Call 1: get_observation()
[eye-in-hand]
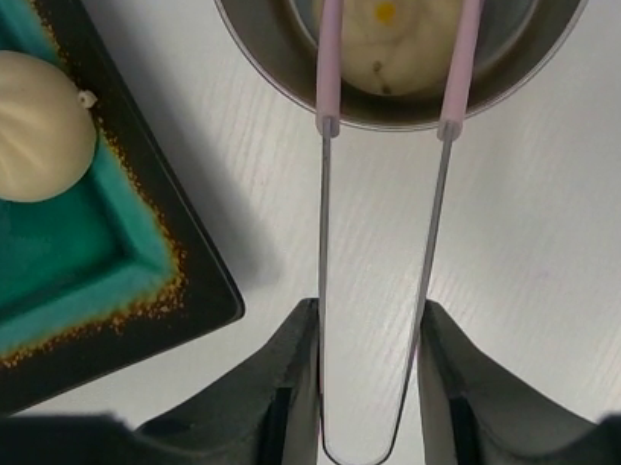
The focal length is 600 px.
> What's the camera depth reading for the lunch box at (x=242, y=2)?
Approx. 0.192 m.
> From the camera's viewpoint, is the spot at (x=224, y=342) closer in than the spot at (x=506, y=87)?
Nope.
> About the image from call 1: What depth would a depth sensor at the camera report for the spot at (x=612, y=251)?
Approx. 0.232 m.
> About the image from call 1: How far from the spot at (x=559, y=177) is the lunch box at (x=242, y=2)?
Approx. 0.136 m.
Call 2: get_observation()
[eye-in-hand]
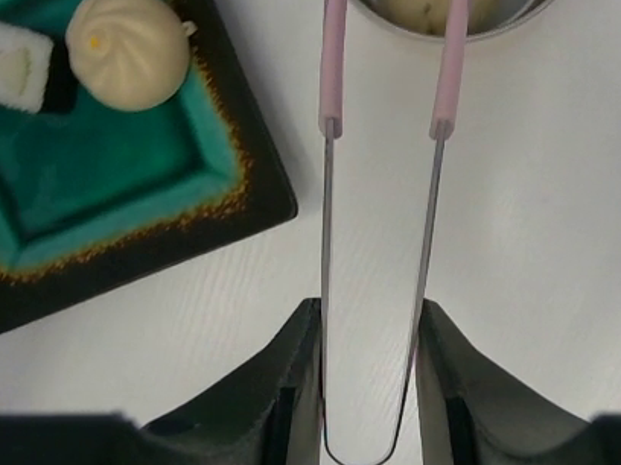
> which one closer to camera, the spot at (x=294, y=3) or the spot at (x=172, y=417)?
The spot at (x=172, y=417).
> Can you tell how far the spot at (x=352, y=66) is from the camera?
Approx. 0.308 m.
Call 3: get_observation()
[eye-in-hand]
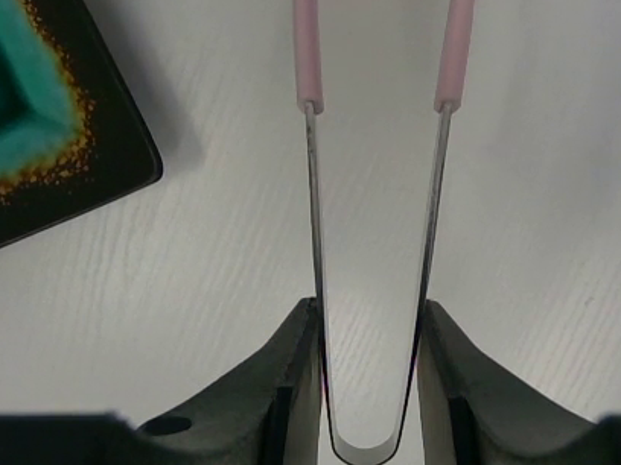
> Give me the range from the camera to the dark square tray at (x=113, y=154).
Approx. 0.228 m.
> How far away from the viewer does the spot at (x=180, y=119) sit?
Approx. 0.244 m.
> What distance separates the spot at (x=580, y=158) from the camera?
Approx. 0.231 m.
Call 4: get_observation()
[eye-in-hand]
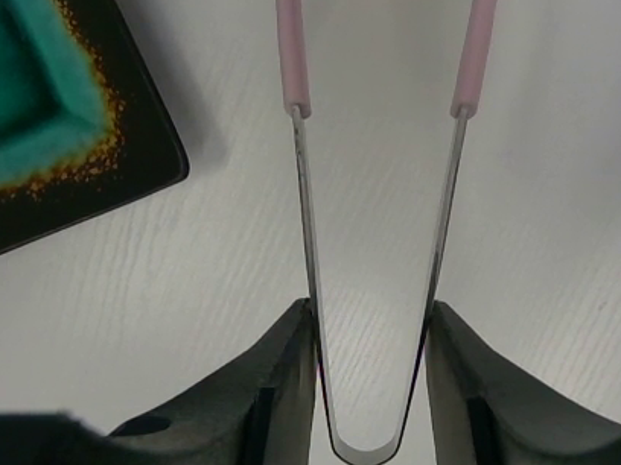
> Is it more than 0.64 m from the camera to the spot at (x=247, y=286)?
Nope.
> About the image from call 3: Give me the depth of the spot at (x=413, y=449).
Approx. 0.266 m.
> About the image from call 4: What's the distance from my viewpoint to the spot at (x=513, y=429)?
Approx. 0.068 m.
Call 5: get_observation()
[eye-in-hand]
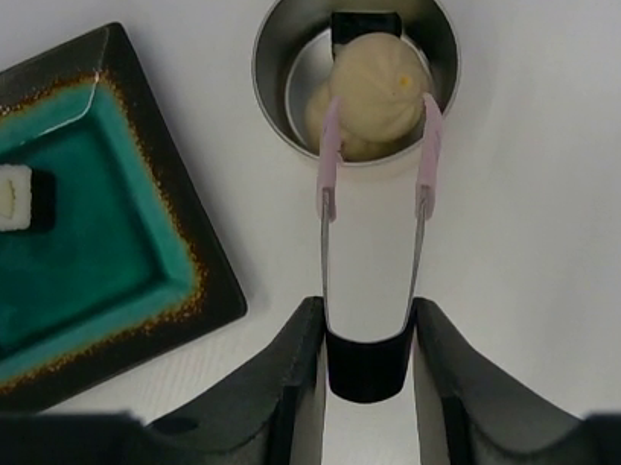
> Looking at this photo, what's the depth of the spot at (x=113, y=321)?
Approx. 0.384 m.
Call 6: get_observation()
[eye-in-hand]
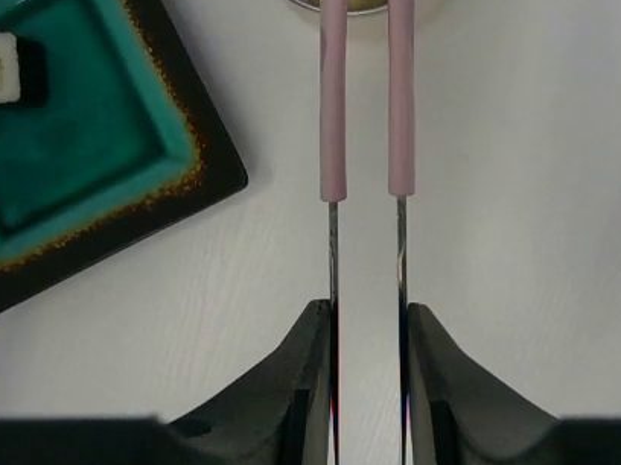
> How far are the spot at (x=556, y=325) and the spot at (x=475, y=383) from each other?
Approx. 0.279 m.
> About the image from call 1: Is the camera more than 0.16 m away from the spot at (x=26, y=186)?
Yep.
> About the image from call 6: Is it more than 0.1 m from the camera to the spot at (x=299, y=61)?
Yep.
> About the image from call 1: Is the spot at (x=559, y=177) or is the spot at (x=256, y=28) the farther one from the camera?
The spot at (x=559, y=177).
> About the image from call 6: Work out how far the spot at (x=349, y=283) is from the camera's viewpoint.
Approx. 0.363 m.
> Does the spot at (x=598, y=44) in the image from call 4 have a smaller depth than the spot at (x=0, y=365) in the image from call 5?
Yep.
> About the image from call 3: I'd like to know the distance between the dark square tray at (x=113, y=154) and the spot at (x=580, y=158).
Approx. 0.181 m.
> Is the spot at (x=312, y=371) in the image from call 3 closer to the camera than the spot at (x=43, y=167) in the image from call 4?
Yep.
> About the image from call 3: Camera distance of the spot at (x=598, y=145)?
Approx. 0.229 m.
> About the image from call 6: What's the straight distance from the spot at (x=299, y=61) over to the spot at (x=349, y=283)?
Approx. 0.137 m.
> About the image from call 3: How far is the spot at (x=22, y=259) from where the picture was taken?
Approx. 0.263 m.
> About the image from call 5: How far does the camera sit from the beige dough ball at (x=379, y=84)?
Approx. 0.322 m.
